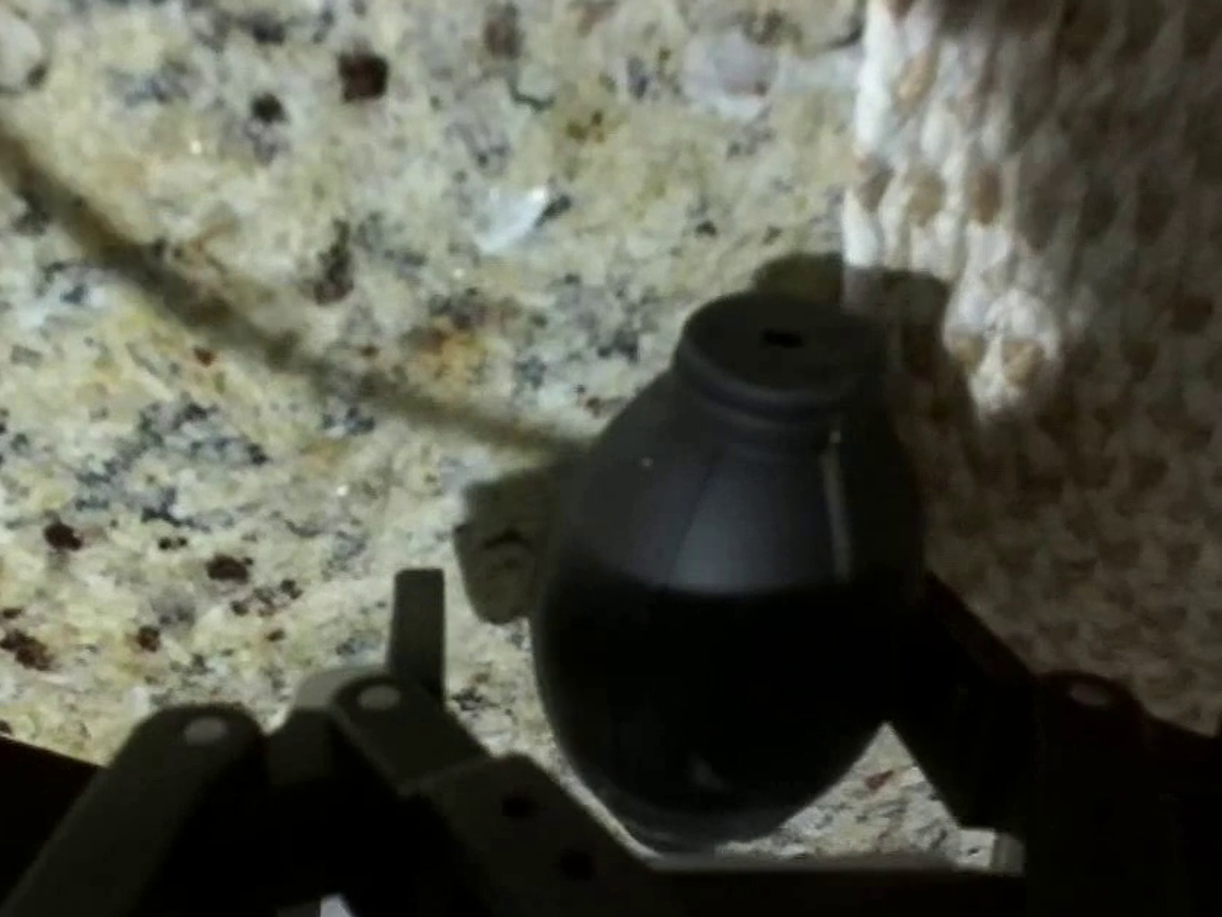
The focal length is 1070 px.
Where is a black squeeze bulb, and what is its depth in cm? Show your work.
Location: (722, 610)
Edges: (553, 538), (910, 611)
Span in pixels = sqrt((910 - 553)^2 + (611 - 538)^2) = 364 px
Physical span: about 4.8 cm
Depth = focal length * physical span / span in pixels = 1070 * 4.8 / 364 = 14.1 cm
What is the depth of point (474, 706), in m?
0.20
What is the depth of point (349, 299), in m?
0.15
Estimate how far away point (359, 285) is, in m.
0.14
